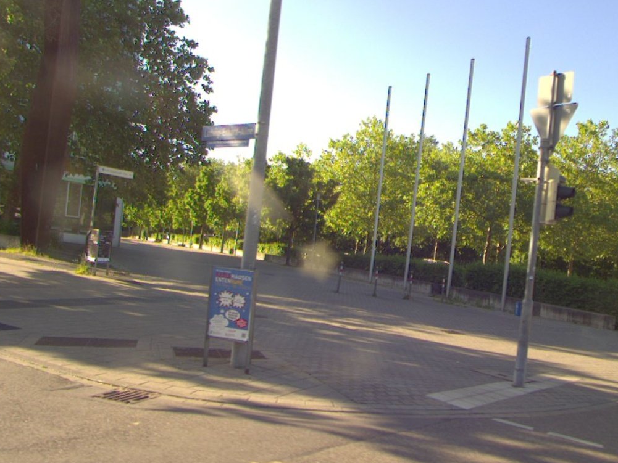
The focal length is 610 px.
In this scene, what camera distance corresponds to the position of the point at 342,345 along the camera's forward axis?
1077 cm

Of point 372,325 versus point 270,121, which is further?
point 372,325

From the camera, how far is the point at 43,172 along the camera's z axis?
23058 mm

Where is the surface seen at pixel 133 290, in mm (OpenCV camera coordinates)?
(-4415, 1480, 16185)

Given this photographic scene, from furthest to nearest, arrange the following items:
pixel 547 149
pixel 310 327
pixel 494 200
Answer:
pixel 494 200
pixel 310 327
pixel 547 149

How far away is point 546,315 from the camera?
21.5 metres

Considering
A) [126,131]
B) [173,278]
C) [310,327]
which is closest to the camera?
[310,327]

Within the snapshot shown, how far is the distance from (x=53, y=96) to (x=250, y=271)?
1748 cm

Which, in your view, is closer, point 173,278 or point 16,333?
point 16,333

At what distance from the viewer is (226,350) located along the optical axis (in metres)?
9.21

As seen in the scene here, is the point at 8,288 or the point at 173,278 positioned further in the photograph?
the point at 173,278

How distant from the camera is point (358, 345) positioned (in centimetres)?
1096

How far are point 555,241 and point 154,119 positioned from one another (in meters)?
24.8

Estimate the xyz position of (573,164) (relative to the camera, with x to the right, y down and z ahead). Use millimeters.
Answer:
(17508, -4319, 38683)

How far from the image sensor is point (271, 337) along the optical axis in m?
10.9

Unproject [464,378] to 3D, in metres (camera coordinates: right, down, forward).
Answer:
(2.33, 2.13, 8.84)

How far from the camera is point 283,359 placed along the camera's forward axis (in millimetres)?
8912

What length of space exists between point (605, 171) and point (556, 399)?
35.4m

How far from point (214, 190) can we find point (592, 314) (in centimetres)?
5057

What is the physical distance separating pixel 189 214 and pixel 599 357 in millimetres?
56030

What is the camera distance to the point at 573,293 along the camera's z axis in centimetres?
2115

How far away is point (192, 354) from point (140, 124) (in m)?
20.9

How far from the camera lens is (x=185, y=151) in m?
30.5
